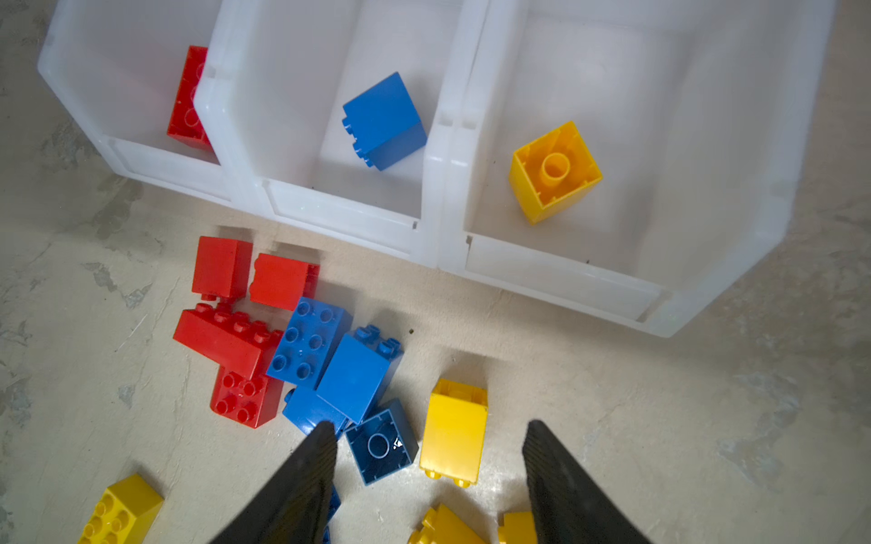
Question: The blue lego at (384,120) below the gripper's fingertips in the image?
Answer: no

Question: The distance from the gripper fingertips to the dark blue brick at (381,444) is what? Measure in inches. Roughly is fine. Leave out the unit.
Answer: 4

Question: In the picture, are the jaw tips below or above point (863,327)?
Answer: below

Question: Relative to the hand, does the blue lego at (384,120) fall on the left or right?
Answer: left

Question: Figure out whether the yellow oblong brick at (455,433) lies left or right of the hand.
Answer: right

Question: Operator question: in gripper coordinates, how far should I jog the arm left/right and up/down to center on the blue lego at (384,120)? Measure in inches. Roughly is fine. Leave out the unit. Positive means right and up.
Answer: (-1, +3)

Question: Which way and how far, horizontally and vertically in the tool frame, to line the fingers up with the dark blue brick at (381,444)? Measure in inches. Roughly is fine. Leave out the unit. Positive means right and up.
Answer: (-1, -3)

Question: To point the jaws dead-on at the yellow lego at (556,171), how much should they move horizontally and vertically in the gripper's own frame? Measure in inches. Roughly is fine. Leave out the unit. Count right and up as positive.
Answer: (+3, +2)

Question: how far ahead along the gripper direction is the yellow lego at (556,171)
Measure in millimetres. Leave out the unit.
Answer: 102

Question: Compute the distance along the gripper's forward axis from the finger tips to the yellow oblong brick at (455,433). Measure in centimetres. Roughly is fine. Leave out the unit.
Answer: 5

